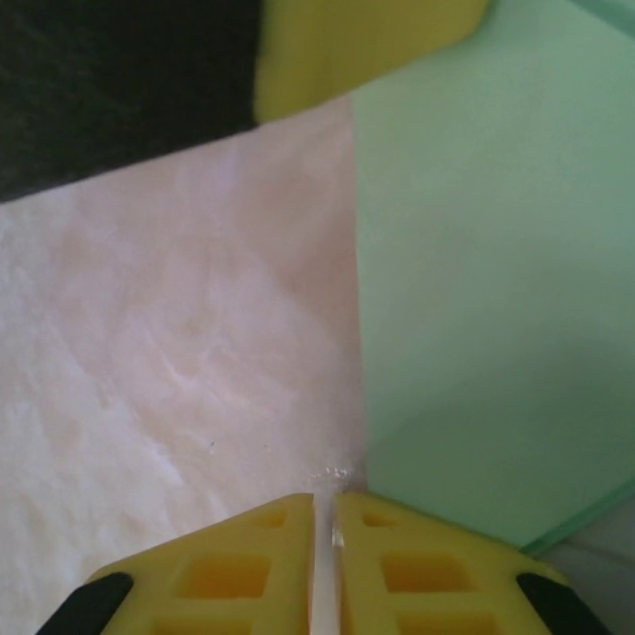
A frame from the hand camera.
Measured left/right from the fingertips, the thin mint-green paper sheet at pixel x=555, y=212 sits 31 mm right.
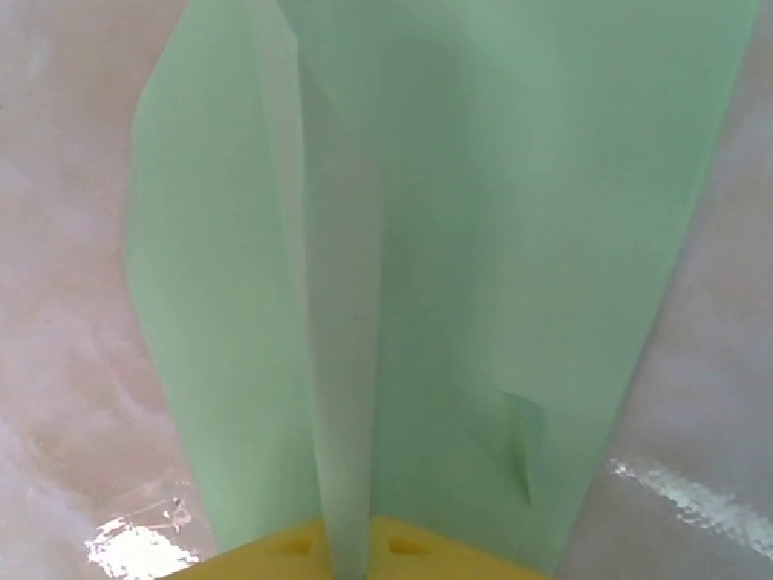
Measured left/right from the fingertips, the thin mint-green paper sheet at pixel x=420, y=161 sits 10 mm right.
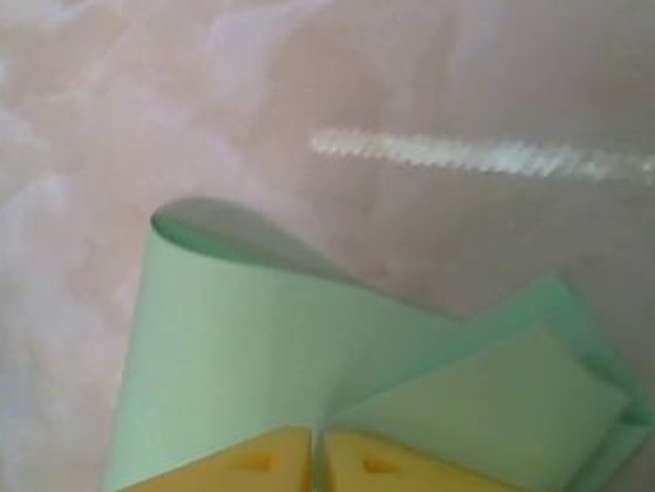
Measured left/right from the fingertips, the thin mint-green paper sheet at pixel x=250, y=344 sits 10 mm left.
